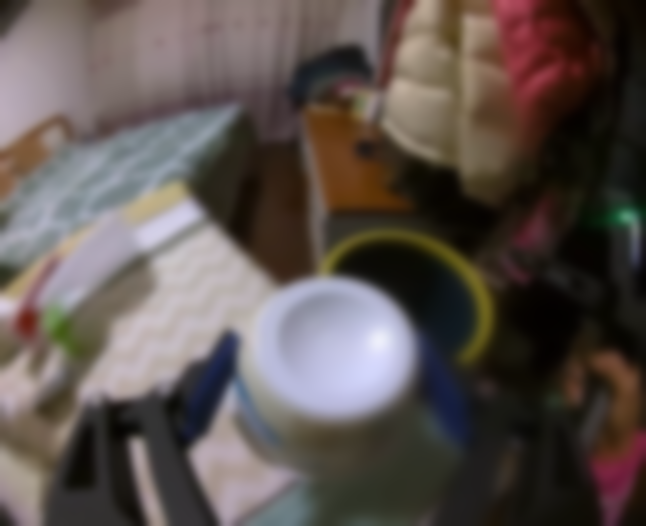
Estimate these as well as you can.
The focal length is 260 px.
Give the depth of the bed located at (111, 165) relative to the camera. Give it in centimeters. 102.0 centimeters
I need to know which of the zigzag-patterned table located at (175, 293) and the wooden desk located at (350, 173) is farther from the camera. the wooden desk
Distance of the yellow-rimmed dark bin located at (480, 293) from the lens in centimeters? 32.5 centimeters
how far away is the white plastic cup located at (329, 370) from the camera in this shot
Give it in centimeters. 8.0 centimeters
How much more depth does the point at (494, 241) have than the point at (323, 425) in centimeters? 32.4 centimeters
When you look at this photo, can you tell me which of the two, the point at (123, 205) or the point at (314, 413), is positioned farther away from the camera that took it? the point at (123, 205)
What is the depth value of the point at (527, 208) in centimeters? 33.2 centimeters
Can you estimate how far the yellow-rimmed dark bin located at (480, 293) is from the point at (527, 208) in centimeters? 17.8 centimeters
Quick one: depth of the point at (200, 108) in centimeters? 236.1 centimeters
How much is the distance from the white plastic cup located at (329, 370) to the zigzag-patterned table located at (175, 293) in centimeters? 22.5 centimeters
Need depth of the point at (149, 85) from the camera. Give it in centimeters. 200.5 centimeters
